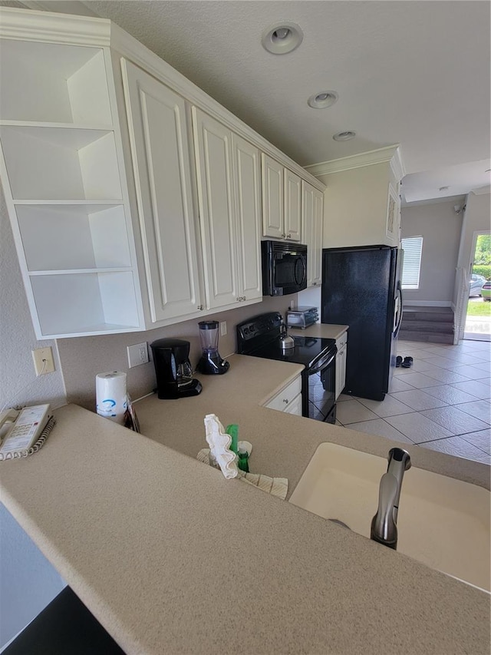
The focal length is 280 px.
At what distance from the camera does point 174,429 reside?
3.90ft

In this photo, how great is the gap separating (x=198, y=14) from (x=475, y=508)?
79.4 inches

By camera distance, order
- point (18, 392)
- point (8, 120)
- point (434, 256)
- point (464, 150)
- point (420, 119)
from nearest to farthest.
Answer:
point (8, 120)
point (18, 392)
point (420, 119)
point (464, 150)
point (434, 256)

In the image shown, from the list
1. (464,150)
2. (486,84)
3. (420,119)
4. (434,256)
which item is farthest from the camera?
(434,256)

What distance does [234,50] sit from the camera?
131 centimetres

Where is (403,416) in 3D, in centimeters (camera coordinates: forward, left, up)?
(296, -169, -95)

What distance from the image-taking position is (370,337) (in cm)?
308

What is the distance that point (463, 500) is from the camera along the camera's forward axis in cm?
83

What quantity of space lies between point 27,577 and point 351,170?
12.0 ft

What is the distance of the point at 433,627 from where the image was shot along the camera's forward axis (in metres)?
0.44

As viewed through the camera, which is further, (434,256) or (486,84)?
(434,256)

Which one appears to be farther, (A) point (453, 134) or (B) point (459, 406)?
(B) point (459, 406)

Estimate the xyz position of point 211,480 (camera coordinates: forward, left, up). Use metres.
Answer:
(0.77, 0.09, -0.42)

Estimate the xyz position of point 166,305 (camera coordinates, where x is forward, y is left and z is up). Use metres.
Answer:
(1.24, 0.35, 0.10)

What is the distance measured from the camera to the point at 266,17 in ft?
3.75

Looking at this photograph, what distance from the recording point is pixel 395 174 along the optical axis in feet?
9.59

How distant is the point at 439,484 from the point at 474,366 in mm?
4495

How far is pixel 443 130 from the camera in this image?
7.36 ft

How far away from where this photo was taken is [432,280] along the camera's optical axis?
6.66 m

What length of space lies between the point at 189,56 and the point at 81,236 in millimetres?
1035

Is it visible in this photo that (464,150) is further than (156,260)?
Yes

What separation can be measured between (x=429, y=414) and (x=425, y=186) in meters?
3.97

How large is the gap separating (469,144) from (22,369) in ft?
12.5
